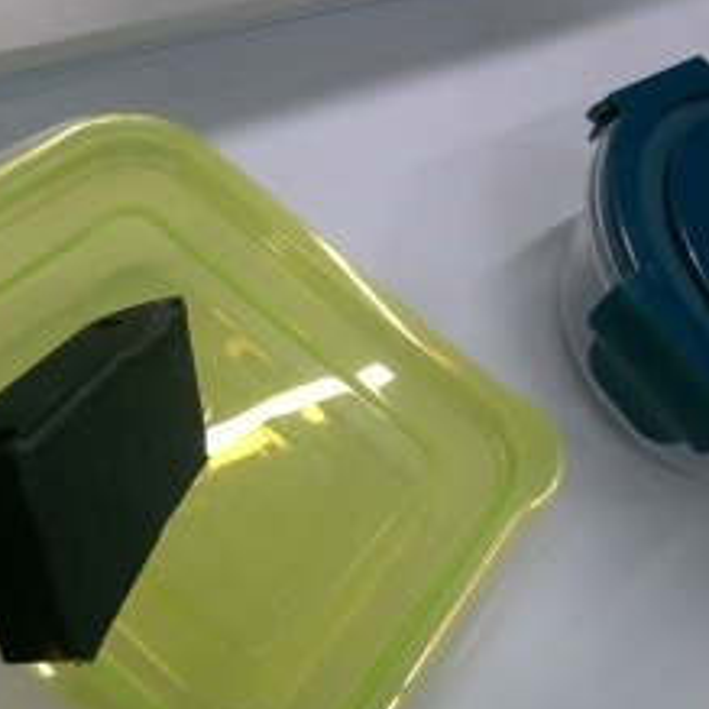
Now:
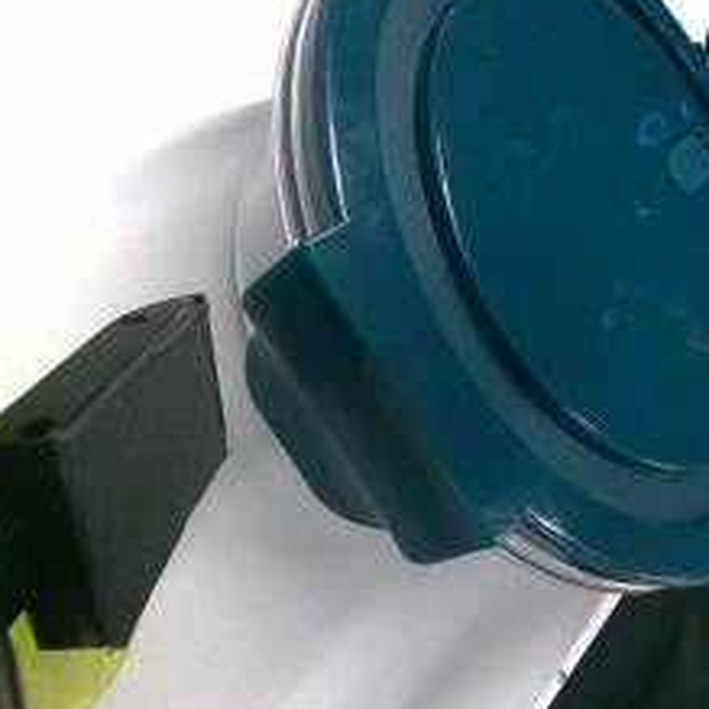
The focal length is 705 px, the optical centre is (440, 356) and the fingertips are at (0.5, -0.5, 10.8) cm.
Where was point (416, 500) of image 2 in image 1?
[700, 418]
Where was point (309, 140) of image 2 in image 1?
[610, 232]
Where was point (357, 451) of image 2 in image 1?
[662, 393]
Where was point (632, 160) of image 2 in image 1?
out of view
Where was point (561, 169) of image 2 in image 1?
out of view
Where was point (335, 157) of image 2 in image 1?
[626, 238]
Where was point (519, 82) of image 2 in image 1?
out of view
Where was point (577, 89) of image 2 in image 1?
out of view
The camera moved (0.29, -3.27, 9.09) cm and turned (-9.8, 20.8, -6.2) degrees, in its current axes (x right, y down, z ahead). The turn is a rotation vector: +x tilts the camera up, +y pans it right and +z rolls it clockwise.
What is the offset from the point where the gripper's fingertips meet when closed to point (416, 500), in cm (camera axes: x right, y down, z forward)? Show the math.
Match in image 1: (700, 418)
Lens distortion: small
Corrected for the turn = (700, 418) rotated by (9.8, -20.8, 6.2) degrees = (432, 309)
Disparity in y = 309 - 500 = -191 px
Pixels from centre = 309 - 356 = -47 px
Depth = (focal length * move down - pixels from centre * move ahead) / disparity = (705 * (-3.27) - (-47) * 9.09) / (-191) = (-2305.35 - (-427.23)) / (-191) = -1878.12 / (-191) = 9.8 cm
Right of the camera = (x - centre x) * depth / focal length = (416 - 440) * 9.8 / 705 = -0.3 cm
Down from the camera = (y - centre y) * depth / focal length = (500 - 356) * 9.8 / 705 = 2.0 cm
From the fingertips = (right, down, depth) - fingertips = (-0.3, 2.0, 9.8) - (0.5, -0.5, 10.8) = (-0.8, 2.5, -1.0) cm
Between the fingers? no
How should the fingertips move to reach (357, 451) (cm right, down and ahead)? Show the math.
Match in image 1: (662, 393)
Lens distortion: small
Corrected for the turn = (662, 393) rotated by (9.8, -20.8, 6.2) degrees = (401, 281)
Disparity in y = 281 - 451 = -170 px
Pixels from centre = 281 - 356 = -75 px
Depth = (focal length * move down - pixels from centre * move ahead) / disparity = (705 * (-3.27) - (-75) * 9.09) / (-170) = (-2305.35 - (-681.75)) / (-170) = -1623.6 / (-170) = 9.6 cm
Right of the camera = (x - centre x) * depth / focal length = (357 - 440) * 9.6 / 705 = -1.1 cm
Down from the camera = (y - centre y) * depth / focal length = (451 - 356) * 9.6 / 705 = 1.3 cm
From the fingertips = (right, down, depth) - fingertips = (-1.1, 1.3, 9.6) - (0.5, -0.5, 10.8) = (-1.6, 1.8, -1.2) cm
Between the fingers? maybe
